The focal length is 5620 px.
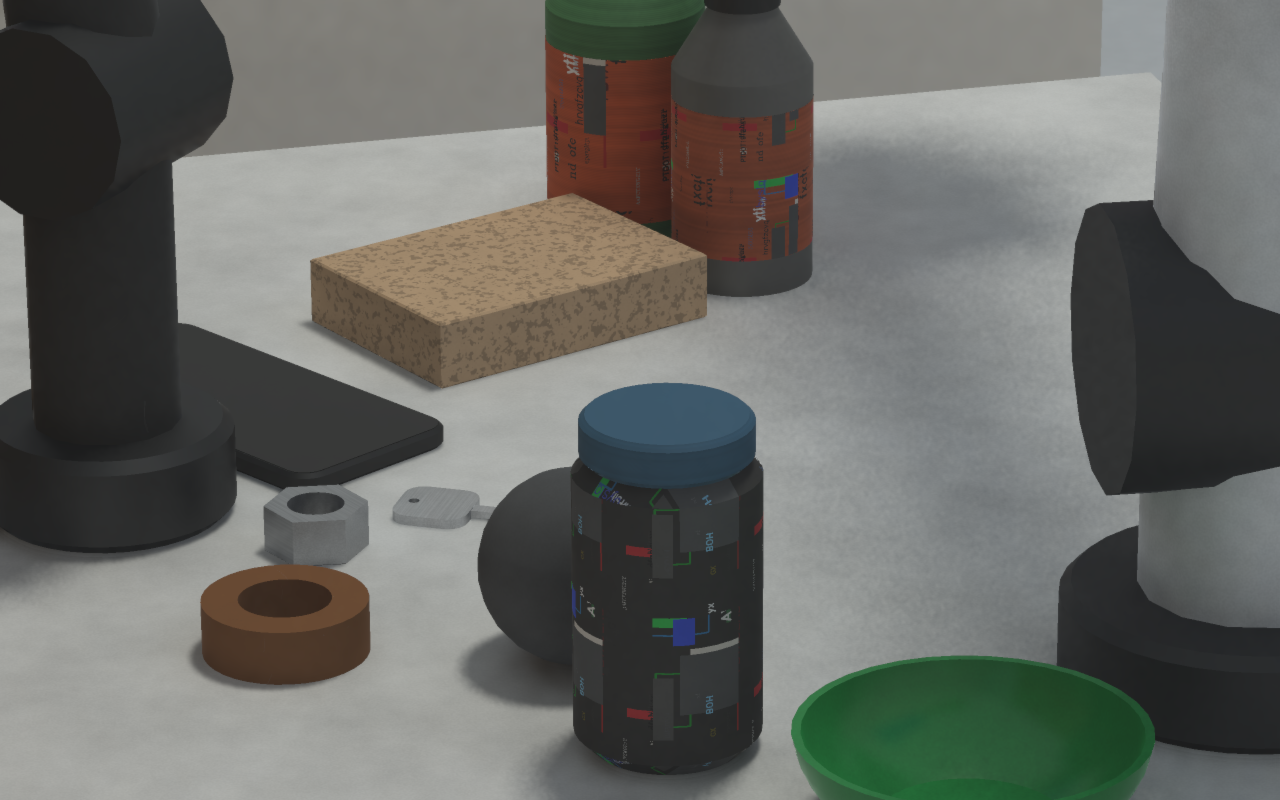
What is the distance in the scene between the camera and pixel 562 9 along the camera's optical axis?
7.331 ft

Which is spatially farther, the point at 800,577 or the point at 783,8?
the point at 783,8

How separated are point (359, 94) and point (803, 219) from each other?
1.107 ft

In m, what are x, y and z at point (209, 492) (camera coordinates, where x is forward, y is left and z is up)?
(1.995, 0.153, -0.033)

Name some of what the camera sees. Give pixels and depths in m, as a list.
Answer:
- box (508,289): 2.153 m

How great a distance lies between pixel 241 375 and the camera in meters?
2.121

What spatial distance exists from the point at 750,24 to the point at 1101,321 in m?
0.394

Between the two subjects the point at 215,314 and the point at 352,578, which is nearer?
the point at 352,578

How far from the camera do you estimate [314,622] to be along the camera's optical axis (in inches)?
74.15

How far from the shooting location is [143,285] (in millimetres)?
1971

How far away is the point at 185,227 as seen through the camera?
2.295 meters

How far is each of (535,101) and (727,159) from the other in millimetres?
330

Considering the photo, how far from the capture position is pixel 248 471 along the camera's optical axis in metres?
2.048

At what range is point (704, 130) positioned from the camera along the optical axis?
7.208 feet

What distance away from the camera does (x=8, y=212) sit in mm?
2313

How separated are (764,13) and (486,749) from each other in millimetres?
456

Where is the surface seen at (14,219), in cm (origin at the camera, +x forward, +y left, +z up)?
(230.5, 25.6, 7.4)

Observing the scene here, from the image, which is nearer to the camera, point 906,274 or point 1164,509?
point 1164,509
